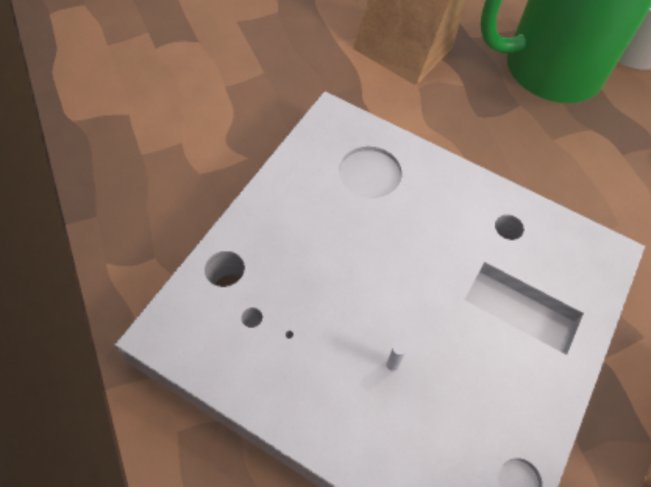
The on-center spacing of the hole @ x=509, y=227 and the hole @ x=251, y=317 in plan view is 14.9 centimeters.
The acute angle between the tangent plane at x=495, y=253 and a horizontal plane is 0 degrees.
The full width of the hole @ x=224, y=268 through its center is 2.1 centimeters.
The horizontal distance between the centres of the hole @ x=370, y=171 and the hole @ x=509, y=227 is 8.4 centimeters.
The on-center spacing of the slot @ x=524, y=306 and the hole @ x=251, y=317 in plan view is 13.9 centimeters.
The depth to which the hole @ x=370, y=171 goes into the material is 0.4 centimeters.
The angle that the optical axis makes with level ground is 61 degrees.
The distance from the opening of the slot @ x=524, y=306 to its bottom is 1.2 centimeters.
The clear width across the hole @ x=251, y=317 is 1.1 centimeters.
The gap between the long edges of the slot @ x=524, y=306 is 2.6 centimeters.
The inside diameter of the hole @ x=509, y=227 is 1.6 centimeters.
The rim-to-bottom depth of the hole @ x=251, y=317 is 1.2 centimeters.
